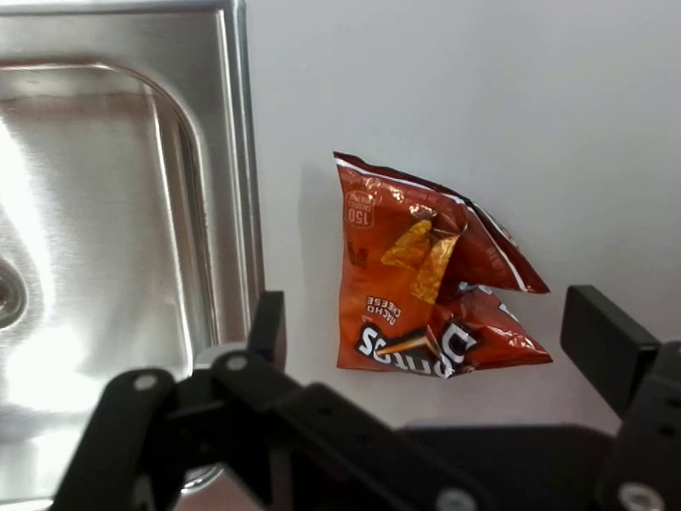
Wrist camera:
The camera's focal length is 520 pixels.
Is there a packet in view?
yep

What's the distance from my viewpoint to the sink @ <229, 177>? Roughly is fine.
roughly 0.30 meters

